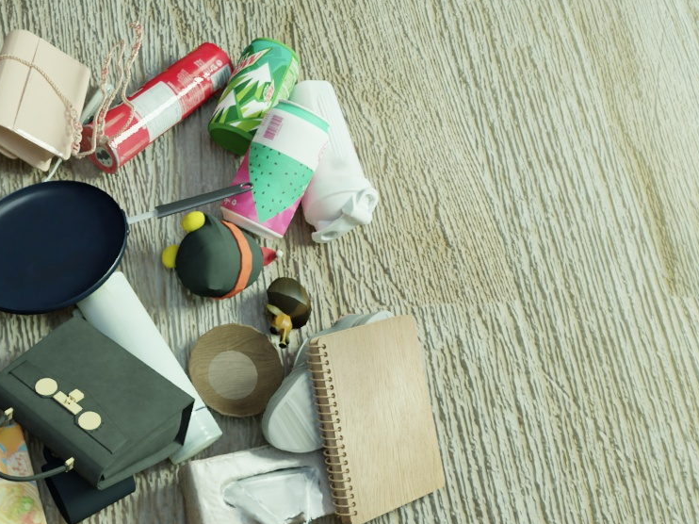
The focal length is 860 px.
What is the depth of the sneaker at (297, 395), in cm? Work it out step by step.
Edge pixels: (354, 314), (281, 450)
Physical size across the view ≈ 18.4 cm
Size in the image = √((354 − 281)² + (450 − 314)²) = 154 px
Depth = focal length × physical size ÷ size in the image = 860 × 18.4 ÷ 154 = 102.8 cm
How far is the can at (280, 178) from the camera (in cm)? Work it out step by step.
Edge pixels: (304, 108), (247, 230)
Physical size across the view ≈ 17.1 cm
Size in the image = √((304 − 247)² + (230 − 108)²) = 135 px
Depth = focal length × physical size ÷ size in the image = 860 × 17.1 ÷ 135 = 108.9 cm
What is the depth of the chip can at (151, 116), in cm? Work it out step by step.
Edge pixels: (87, 158), (225, 52)
Physical size across the view ≈ 23.2 cm
Size in the image = √((225 − 87)² + (158 − 52)²) = 174 px
Depth = focal length × physical size ÷ size in the image = 860 × 23.2 ÷ 174 = 114.7 cm
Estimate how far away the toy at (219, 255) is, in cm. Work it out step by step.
Edge pixels: (186, 214), (270, 263)
Physical size across the view ≈ 12.1 cm
Size in the image = √((270 − 186)² + (263 − 214)²) = 97 px
Depth = focal length × physical size ÷ size in the image = 860 × 12.1 ÷ 97 = 107.3 cm
